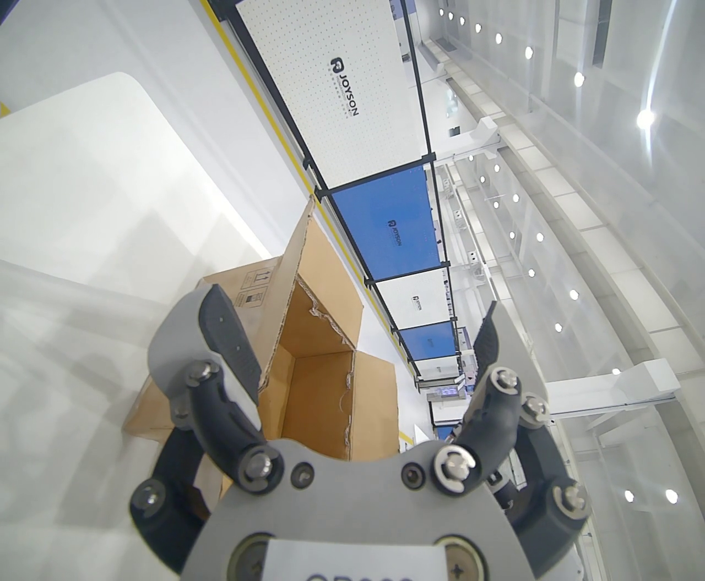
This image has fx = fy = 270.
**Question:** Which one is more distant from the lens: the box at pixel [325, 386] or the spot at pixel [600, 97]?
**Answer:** The spot at pixel [600, 97]

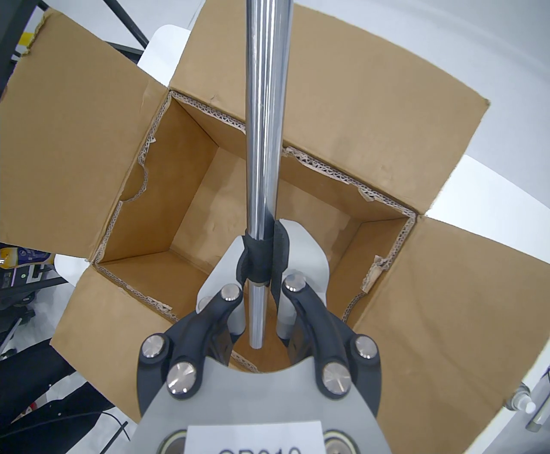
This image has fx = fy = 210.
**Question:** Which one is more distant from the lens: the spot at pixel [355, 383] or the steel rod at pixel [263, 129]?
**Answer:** The steel rod at pixel [263, 129]

